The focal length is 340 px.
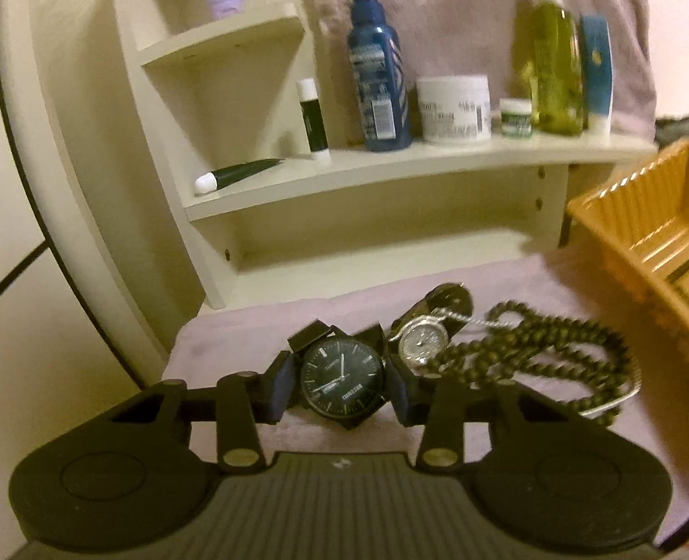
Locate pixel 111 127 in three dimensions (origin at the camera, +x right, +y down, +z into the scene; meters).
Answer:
(-0.249, -0.163, 0.274)

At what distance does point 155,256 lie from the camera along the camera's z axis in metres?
0.365

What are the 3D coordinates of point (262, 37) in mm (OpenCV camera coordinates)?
(-68, -204, 226)

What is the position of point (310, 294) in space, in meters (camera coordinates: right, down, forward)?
(-0.029, 0.012, 0.290)

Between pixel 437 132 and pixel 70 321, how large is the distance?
17.17 inches

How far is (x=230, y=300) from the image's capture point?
0.988ft

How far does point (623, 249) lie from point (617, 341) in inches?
2.51

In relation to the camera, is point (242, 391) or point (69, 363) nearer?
point (242, 391)

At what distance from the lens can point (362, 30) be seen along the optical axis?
208 millimetres

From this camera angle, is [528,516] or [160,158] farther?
[160,158]

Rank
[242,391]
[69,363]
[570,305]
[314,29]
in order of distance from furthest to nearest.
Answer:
[69,363] > [314,29] > [570,305] > [242,391]

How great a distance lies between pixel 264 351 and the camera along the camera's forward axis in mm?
230

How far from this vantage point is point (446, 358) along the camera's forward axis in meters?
0.190

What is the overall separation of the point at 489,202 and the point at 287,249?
22.9 cm

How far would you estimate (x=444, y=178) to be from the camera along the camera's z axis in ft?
1.101

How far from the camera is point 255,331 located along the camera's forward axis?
0.251m

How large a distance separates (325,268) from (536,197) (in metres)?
0.232

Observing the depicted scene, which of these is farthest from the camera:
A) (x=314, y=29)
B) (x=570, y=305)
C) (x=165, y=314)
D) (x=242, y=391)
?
(x=165, y=314)

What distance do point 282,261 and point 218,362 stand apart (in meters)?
0.143

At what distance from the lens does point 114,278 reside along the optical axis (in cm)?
32.9

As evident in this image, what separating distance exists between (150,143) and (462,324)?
0.254 meters

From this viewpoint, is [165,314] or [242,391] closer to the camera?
[242,391]

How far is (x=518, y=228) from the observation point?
12.81 inches
